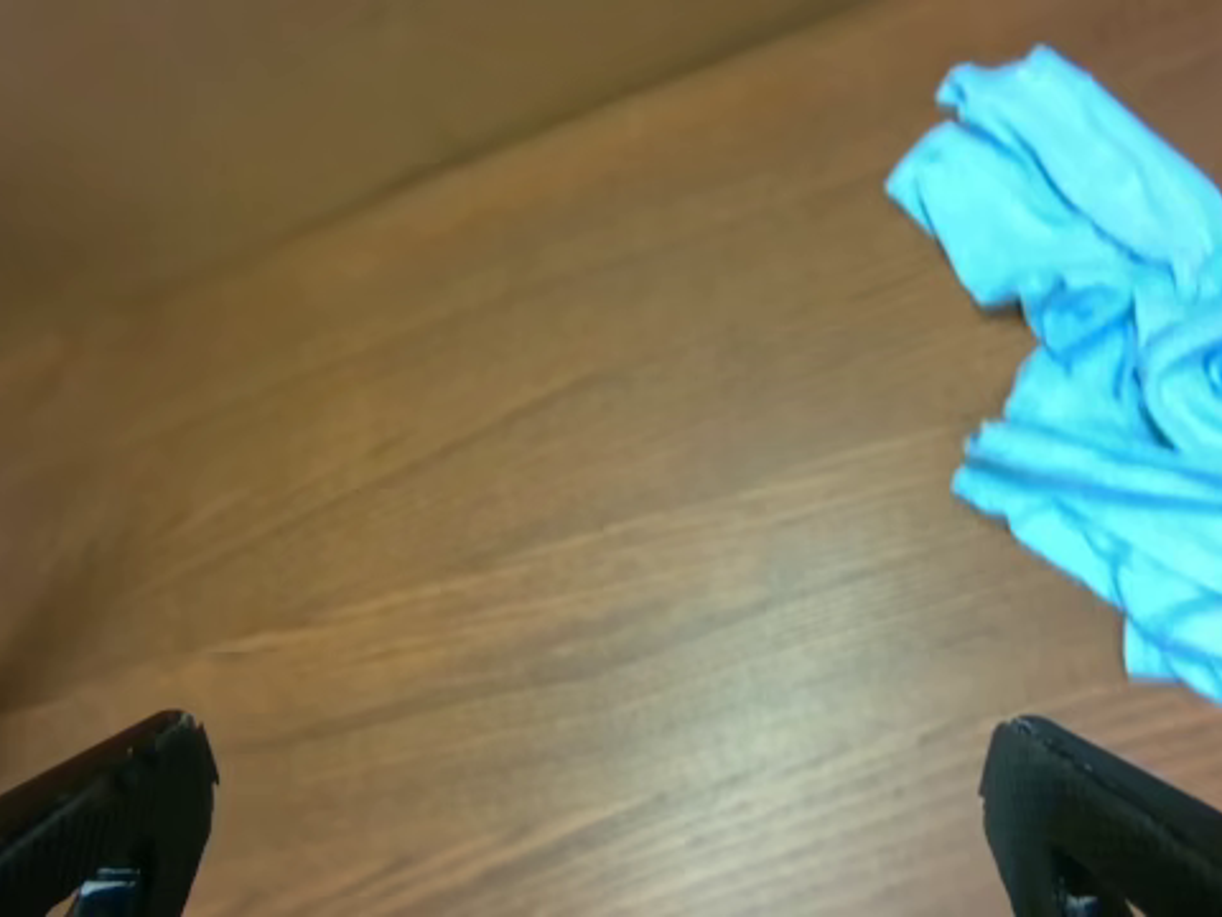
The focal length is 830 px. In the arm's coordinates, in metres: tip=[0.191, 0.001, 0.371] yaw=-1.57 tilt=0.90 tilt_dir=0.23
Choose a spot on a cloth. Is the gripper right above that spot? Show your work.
Cloth: pixel (1190, 485)
Spot straight below the gripper: (799, 822)
Gap right in the image ≈ 0.209 m
Gap up in the image ≈ 0.155 m
Image right, in the arm's axes = (cos(yaw), sin(yaw)) = (cos(-1.57), sin(-1.57)) = (0.001, -1.000)
Image up, in the arm's axes = (-sin(yaw), cos(yaw)) = (1.000, 0.001)
Move = gap right · image right + gap up · image up = 0.209 · (0.001, -1.000) + 0.155 · (1.000, 0.001) = (0.155, -0.209) m
Target = tip + move = (0.191, 0.001) + (0.155, -0.209) = (0.346, -0.208) m
Length of the move = √(0.155² + (-0.209)²) = 0.260 m
Lined up (within 0.02 m)? 0.260 ≥ 0.02, so no
